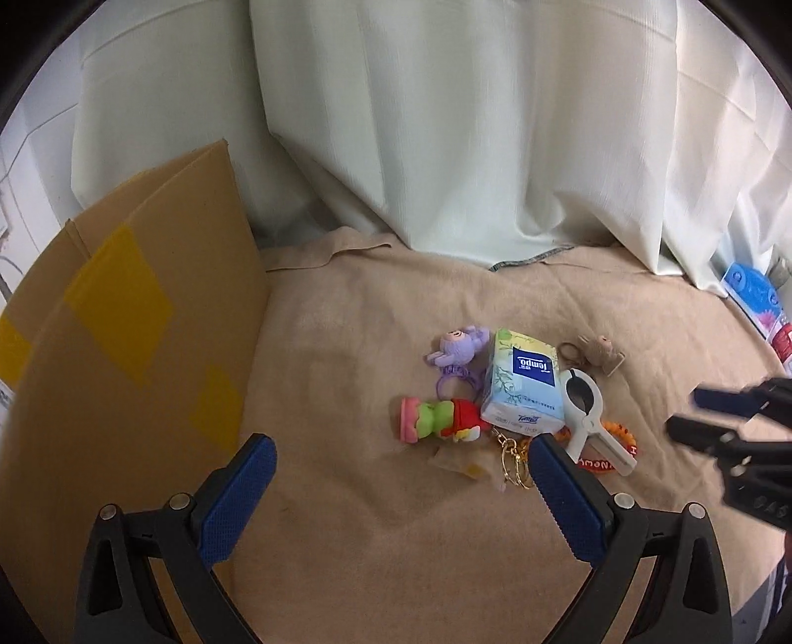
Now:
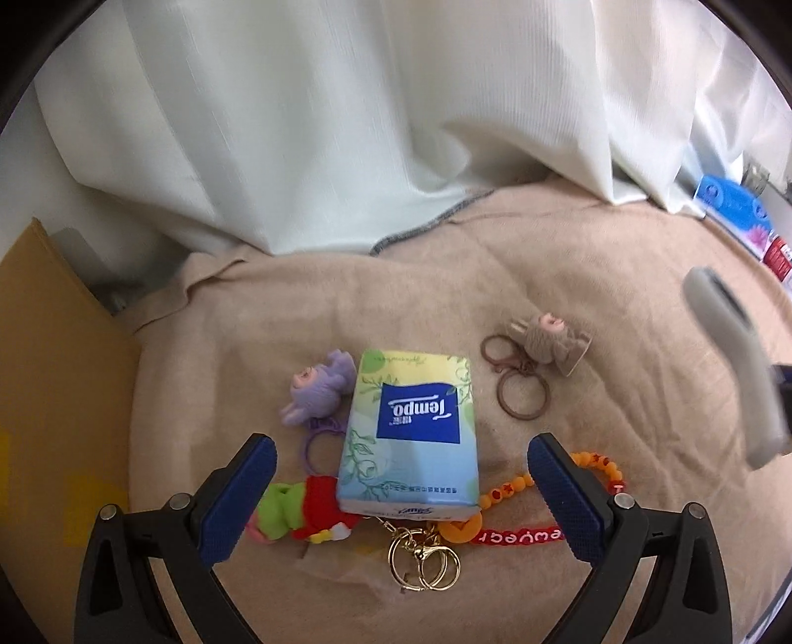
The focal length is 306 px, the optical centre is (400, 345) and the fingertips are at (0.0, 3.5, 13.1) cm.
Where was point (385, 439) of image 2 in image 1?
[518, 374]
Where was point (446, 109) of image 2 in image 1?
[560, 182]
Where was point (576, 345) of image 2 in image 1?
[617, 356]
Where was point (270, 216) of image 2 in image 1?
[417, 218]
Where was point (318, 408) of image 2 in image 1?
[462, 357]
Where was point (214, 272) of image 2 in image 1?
[365, 247]
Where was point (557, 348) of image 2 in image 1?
[605, 356]
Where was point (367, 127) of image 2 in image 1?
[499, 171]
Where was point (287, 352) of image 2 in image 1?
[428, 319]
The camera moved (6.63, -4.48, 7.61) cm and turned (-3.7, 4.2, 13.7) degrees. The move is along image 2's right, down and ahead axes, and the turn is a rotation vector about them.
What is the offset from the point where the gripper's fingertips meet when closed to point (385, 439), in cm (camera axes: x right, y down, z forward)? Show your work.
Match in image 1: (518, 374)
Lens distortion: small
With the camera's turn undone = (518, 374) rotated by (3.7, -4.2, -13.7) degrees = (494, 329)
Parallax in y = 329 - 439 = -110 px
Pixels from centre = 329 - 345 = -16 px
Depth = (focal length * move down - pixels from centre * move ahead) / parallax = (306 * (-4.48) - (-16) * 7.61) / (-110) = (-1370.88 - (-121.76)) / (-110) = -1249.12 / (-110) = 11.4 cm
Right of the camera = (x - centre x) * depth / focal length = (385 - 400) * 11.4 / 306 = -0.6 cm
Down from the camera = (y - centre y) * depth / focal length = (439 - 345) * 11.4 / 306 = 3.5 cm
From the fingertips = (right, down, depth) - fingertips = (-0.6, 3.5, 11.4) - (0.0, 3.5, 13.1) = (-0.6, 0.0, -1.7) cm
Between the fingers? yes
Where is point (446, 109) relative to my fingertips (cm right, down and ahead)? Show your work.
Match in image 1: (560, 182)
Lens distortion: too large to triangulate
Depth by eye: about 16.4 cm
Right of the camera: about 3.2 cm
Down from the camera: about -16.4 cm
From the fingertips = (right, down, depth) - fingertips = (3.2, -16.4, 16.4) - (0.0, 3.5, 13.1) = (3.2, -19.9, 3.3) cm
Between the fingers? no
